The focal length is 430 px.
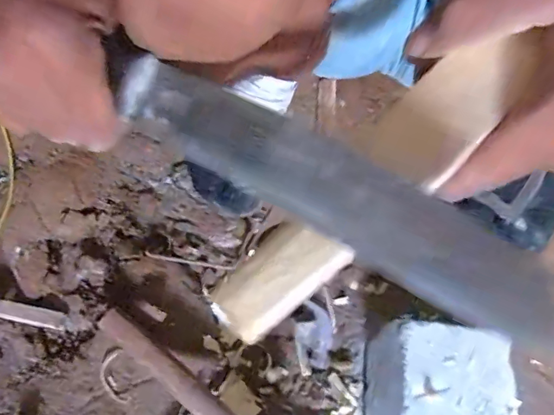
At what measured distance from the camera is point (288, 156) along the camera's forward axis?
16.7 centimetres

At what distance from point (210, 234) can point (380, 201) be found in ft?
1.362

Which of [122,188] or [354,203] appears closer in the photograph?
[354,203]

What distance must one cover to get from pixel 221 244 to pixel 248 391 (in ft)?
0.589

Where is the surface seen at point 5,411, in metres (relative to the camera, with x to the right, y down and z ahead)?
(-0.291, 0.221, 0.403)

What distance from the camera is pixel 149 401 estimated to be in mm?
439

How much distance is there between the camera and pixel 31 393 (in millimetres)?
414

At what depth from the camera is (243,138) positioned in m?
0.174

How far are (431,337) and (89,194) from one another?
41.2 cm

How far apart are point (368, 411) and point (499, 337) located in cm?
15.6

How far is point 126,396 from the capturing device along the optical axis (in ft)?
1.414

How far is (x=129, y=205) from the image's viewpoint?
52.5 cm

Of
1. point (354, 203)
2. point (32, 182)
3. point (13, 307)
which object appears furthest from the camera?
point (32, 182)

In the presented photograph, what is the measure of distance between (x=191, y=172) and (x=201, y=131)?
389mm

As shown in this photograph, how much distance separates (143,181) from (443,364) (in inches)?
15.68

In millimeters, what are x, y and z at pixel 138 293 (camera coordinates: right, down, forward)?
(-163, 101, 476)

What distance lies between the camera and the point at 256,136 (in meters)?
0.172

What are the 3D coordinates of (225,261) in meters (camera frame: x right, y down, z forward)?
(-0.068, 0.069, 0.539)

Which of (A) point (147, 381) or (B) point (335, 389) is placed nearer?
(A) point (147, 381)

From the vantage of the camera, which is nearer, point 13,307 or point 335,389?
point 13,307

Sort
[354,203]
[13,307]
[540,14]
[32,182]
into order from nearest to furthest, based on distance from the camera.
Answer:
[354,203]
[540,14]
[13,307]
[32,182]

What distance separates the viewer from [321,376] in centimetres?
51.8

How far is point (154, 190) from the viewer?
54.5 centimetres
